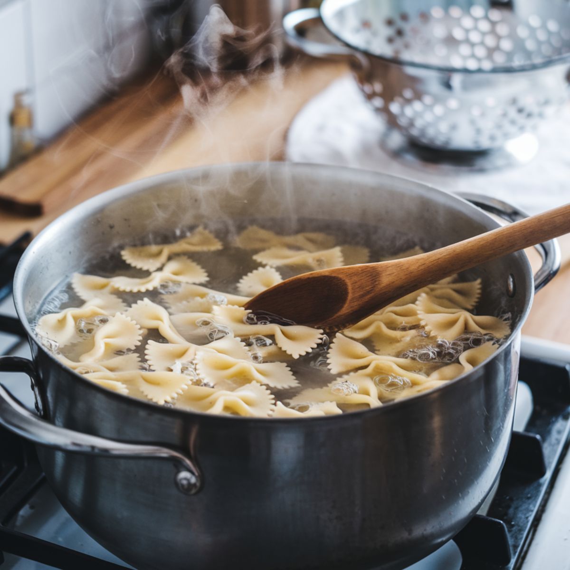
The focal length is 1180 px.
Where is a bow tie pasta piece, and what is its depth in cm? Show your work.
Pixel: (138, 284)
Opposite edges: (74, 289), (203, 270)
Size in pixels = √((203 - 74)² + (289 - 270)²) = 130 px
Physical size ≈ 6.4 cm
Depth = focal length × physical size / size in pixels = 1180 × 6.4 / 130 = 58.1 cm
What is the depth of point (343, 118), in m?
0.81
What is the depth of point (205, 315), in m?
0.55
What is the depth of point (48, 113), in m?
0.80
